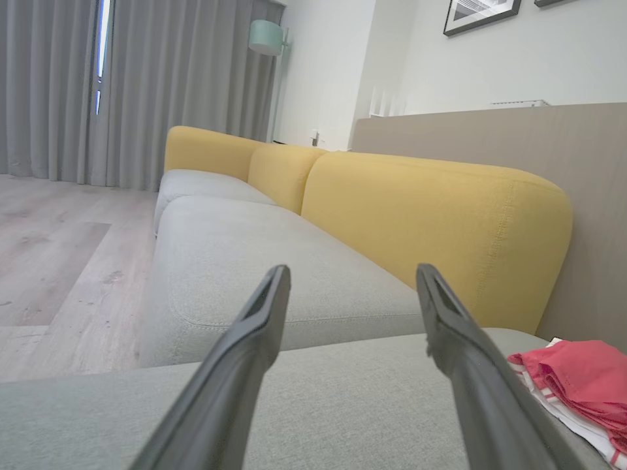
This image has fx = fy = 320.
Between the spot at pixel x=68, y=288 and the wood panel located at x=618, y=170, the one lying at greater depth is the spot at pixel x=68, y=288.
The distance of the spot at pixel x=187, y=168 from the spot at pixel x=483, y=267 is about 241.3 cm.
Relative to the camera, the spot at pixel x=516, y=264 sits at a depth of 65.2 cm.
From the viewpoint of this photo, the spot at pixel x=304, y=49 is 267.7 cm away.
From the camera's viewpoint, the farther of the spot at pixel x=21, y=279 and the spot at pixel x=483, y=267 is the spot at pixel x=21, y=279.
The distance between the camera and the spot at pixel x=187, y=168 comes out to 258.5 cm.
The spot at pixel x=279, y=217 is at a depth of 122.0 cm.
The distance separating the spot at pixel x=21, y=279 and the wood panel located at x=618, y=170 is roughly 184.7 cm.
